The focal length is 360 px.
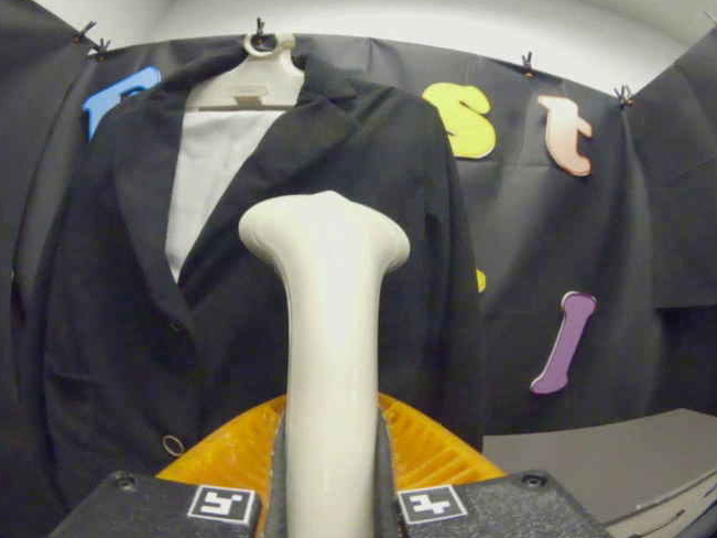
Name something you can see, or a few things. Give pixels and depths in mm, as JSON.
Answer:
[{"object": "hanging black jacket", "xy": [118, 293], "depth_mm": 253}, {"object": "cream plastic garment steamer", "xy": [327, 337], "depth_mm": 125}]

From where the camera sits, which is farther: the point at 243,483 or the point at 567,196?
the point at 567,196

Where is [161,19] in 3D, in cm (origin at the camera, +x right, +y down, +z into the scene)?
(-105.4, -155.9, 121.0)

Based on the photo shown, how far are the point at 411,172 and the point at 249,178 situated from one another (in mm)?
141

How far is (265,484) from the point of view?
8.0 centimetres

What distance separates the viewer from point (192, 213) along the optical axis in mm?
282

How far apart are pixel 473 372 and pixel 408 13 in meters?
1.533

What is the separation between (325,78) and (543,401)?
0.902m

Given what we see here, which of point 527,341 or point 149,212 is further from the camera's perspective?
point 527,341

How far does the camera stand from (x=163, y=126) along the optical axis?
0.287 metres

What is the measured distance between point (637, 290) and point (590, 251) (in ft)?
0.653

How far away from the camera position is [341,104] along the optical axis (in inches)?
12.42

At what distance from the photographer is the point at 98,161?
27.6 centimetres

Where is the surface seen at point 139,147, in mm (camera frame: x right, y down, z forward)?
(-208, -132, 273)

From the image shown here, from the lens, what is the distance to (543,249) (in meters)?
0.757

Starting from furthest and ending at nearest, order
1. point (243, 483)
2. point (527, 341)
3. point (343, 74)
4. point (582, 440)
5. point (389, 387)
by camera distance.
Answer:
point (527, 341)
point (582, 440)
point (343, 74)
point (389, 387)
point (243, 483)

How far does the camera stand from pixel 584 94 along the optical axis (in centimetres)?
81.0

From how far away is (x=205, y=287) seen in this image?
0.265 metres
